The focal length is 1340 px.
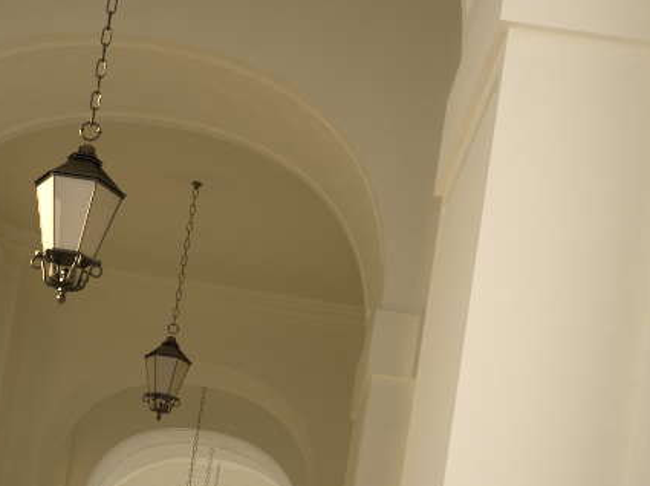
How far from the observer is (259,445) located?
2172cm

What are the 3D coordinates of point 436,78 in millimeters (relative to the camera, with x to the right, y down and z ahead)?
(728, -1046, 9524)

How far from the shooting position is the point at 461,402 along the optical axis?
13.7 ft

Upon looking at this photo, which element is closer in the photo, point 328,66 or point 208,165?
point 328,66

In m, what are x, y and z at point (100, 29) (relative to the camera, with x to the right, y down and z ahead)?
(-1.52, -1.39, 9.51)

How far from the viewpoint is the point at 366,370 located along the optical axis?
893cm

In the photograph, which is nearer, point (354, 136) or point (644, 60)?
point (644, 60)

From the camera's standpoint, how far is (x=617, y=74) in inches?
180

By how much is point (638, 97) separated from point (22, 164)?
35.9ft

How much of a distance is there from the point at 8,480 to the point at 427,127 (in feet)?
31.2

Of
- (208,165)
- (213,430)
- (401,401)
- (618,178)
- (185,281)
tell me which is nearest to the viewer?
(618,178)

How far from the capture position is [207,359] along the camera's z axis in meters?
17.5

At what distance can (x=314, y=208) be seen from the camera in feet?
48.2

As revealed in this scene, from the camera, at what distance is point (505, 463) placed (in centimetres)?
412

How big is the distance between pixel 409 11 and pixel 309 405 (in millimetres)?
8534

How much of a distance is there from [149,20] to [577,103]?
5496mm

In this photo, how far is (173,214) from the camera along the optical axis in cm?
1544

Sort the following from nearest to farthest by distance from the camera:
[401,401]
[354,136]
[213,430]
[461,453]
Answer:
[461,453] → [401,401] → [354,136] → [213,430]

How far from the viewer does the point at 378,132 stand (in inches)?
369

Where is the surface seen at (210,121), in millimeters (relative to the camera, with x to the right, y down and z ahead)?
(-873, -886, 10575)

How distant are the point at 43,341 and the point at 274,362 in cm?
302

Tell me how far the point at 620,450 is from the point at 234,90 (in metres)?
6.24

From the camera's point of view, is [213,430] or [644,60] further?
[213,430]
